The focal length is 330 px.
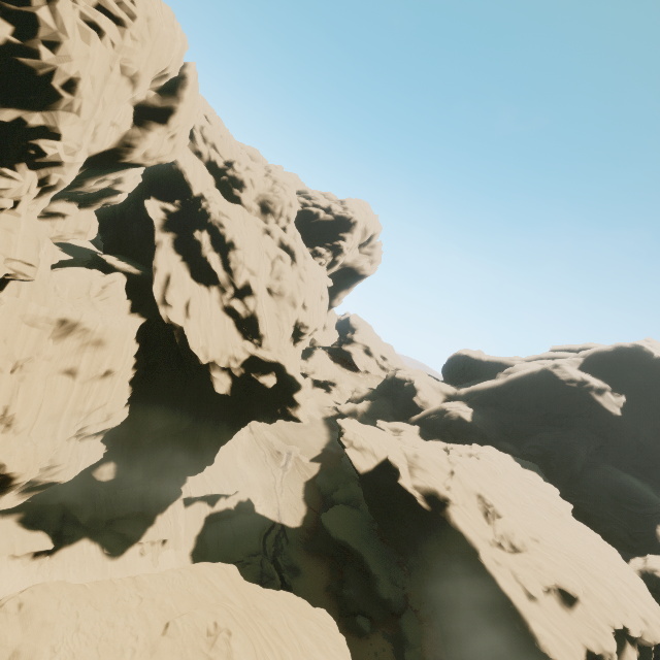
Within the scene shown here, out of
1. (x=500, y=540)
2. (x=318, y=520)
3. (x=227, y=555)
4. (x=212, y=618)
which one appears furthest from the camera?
(x=318, y=520)

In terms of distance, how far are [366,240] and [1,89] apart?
65671 mm

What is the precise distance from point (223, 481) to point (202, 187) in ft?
128

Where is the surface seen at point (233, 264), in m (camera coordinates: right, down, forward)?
(-11.42, -7.76, 39.09)

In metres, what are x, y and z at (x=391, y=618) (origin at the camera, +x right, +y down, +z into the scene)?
(6.71, 31.50, 36.06)

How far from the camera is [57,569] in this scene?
85.9 feet

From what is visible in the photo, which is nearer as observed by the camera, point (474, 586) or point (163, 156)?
point (163, 156)

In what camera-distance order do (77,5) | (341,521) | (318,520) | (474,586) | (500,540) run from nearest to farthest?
1. (77,5)
2. (474,586)
3. (500,540)
4. (341,521)
5. (318,520)

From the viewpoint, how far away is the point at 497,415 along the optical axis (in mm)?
65125

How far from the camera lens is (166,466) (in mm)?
33594

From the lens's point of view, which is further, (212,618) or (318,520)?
(318,520)

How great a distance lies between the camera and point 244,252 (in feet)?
133

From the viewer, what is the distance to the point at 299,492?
2178 inches

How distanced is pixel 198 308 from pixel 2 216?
673 inches

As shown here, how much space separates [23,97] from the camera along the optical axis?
17172 millimetres

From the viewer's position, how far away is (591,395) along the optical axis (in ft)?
192

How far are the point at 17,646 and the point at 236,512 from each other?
33.0 m

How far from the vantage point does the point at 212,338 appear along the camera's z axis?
34688mm

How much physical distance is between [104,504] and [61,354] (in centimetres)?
1726

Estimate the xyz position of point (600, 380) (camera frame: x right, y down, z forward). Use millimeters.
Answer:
(50090, 9255, 61062)

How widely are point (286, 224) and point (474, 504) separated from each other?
44376mm

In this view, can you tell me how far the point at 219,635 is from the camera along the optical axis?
1600cm

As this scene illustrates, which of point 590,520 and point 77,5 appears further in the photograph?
point 590,520
